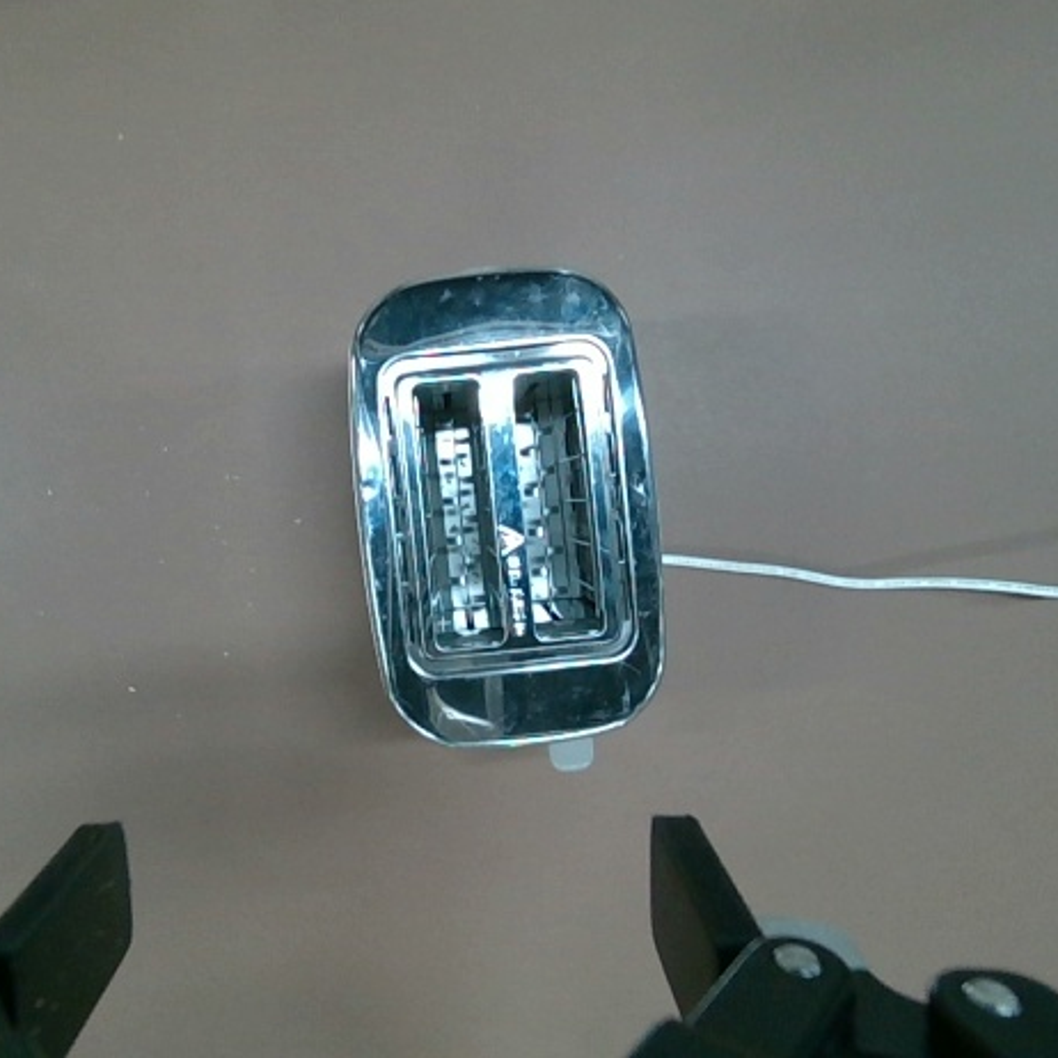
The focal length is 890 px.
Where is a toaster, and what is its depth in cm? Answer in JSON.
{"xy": [509, 511], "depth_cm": 46.1}
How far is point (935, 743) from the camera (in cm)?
64.2
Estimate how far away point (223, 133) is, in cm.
64.0
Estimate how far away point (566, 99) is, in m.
0.638
